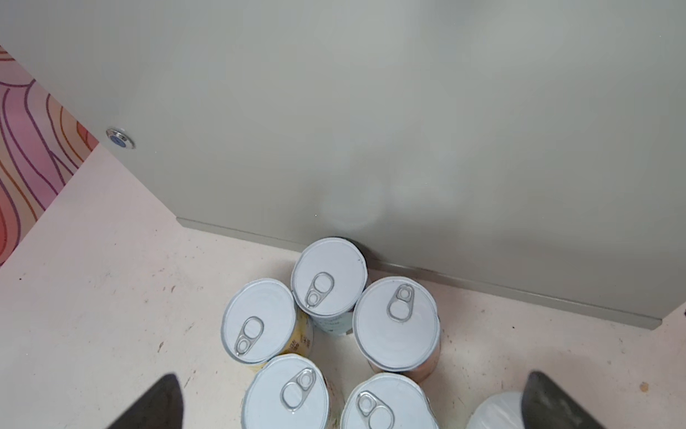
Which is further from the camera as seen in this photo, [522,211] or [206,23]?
[522,211]

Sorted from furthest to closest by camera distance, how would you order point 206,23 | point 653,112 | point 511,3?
point 206,23 → point 653,112 → point 511,3

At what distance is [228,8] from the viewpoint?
19.2cm

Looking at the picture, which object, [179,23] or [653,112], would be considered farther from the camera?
[179,23]

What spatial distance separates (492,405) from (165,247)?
1.397 ft

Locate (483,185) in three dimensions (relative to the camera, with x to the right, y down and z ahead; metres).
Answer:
(0.094, -0.019, 0.248)

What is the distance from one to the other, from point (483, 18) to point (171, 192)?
388 mm

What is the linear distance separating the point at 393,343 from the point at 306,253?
118mm

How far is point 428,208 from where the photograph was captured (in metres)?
0.293

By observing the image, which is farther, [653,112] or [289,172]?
[289,172]

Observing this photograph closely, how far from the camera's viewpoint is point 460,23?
0.159 m

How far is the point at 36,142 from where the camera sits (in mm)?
631

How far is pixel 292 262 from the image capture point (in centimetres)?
45.2

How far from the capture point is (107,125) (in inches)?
13.71

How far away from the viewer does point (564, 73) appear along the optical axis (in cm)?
16.5

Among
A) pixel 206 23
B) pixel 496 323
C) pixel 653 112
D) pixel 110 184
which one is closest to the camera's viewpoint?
pixel 653 112

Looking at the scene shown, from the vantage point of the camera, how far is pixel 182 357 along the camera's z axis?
1.394ft

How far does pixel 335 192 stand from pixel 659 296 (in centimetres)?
26.4

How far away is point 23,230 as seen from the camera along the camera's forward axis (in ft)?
2.098

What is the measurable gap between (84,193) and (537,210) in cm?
64.6

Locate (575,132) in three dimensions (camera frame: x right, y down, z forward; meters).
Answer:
(0.121, -0.040, 0.190)

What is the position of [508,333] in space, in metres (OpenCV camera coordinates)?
(0.155, 0.104, 0.361)

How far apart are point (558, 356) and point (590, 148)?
0.717 feet
